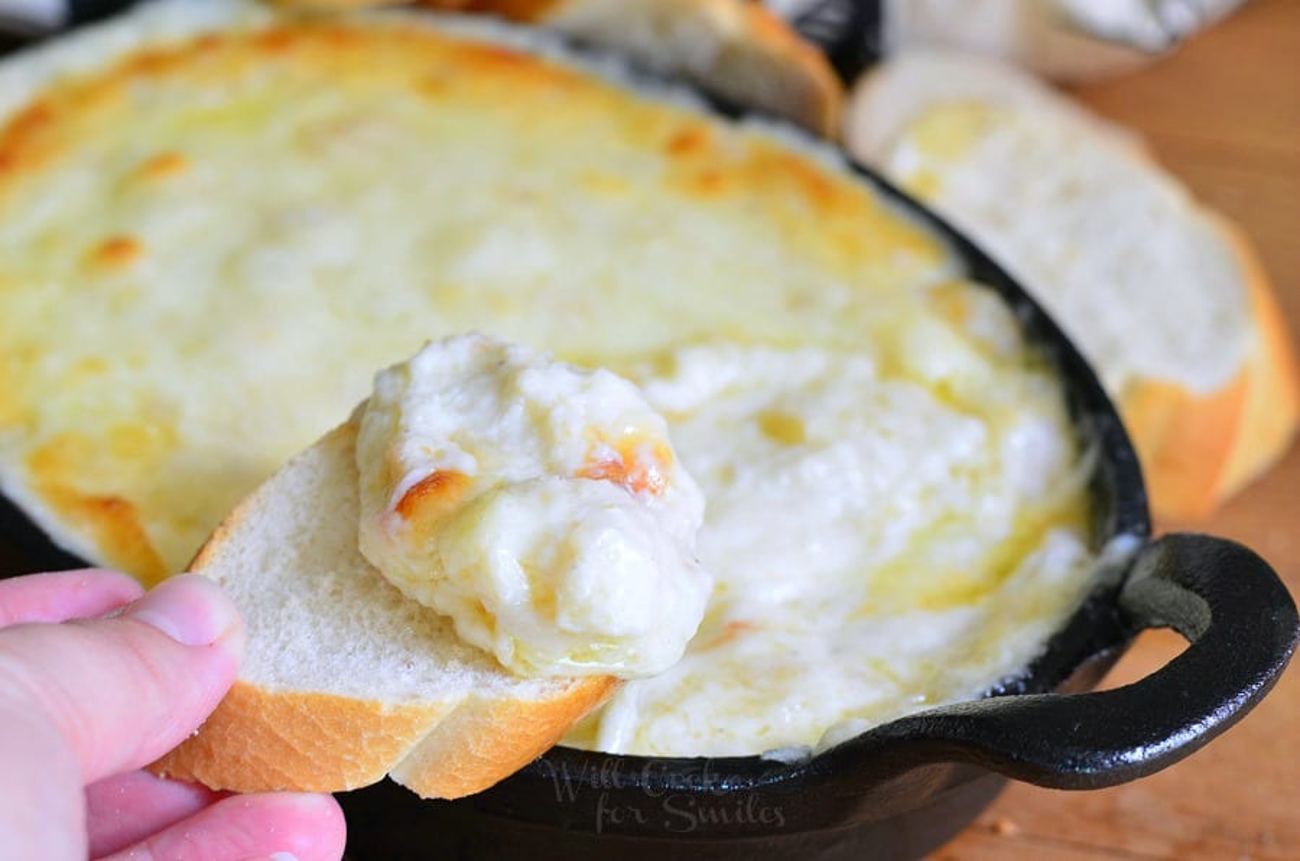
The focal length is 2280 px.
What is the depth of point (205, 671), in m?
0.288
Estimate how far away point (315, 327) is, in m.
0.388
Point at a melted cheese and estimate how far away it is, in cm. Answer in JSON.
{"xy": [530, 509], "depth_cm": 29.4}
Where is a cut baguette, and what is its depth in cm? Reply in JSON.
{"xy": [353, 660], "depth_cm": 30.3}
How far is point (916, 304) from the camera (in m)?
0.408
